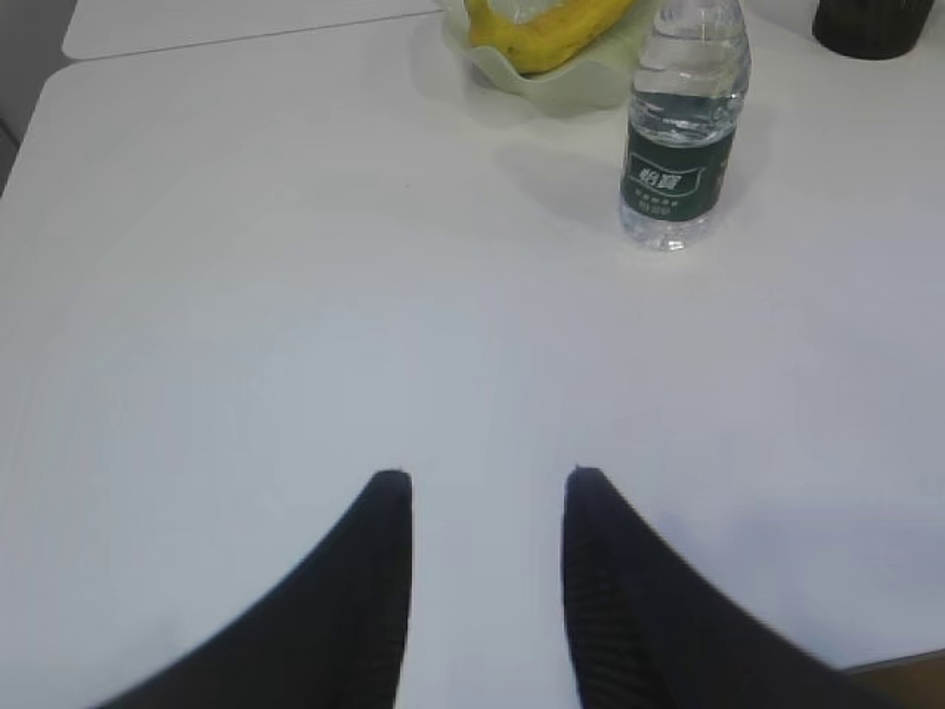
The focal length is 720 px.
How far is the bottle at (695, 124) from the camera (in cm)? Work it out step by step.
Actual size ≈ 5.7 cm
Edge pixels: (629, 107), (732, 134)
Size in the image = sqrt((732 - 629)^2 + (134 - 107)^2) = 106 px
Distance from the camera = focal length * actual size / size in the image = 720 * 5.7 / 106 = 38.7 cm
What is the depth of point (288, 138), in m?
0.55
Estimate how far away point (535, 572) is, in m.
0.34
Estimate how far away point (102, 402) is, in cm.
41.3
